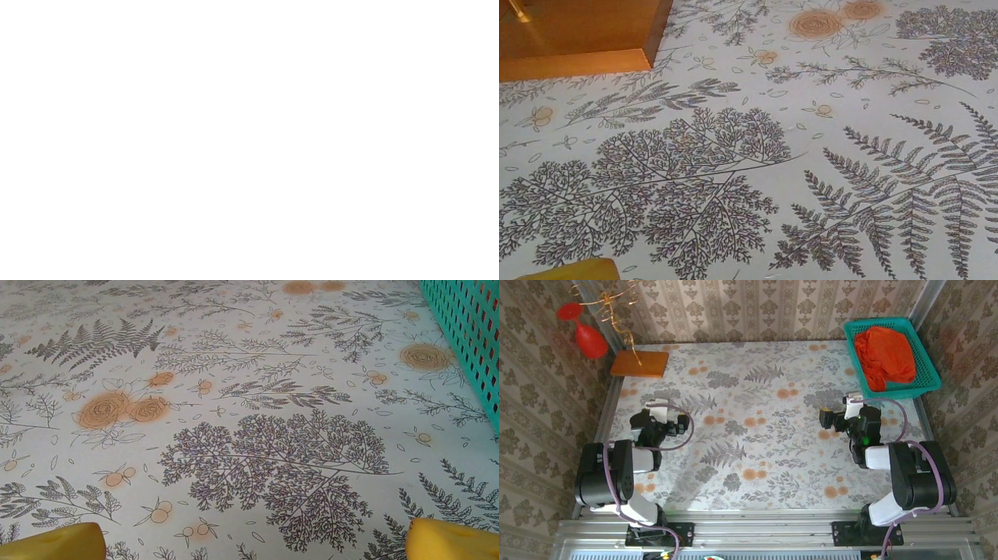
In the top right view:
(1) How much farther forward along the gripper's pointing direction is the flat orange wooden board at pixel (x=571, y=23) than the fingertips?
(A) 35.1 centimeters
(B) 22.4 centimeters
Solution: (B) 22.4 centimeters
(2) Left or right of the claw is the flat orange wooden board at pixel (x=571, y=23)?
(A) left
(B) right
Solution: (A) left
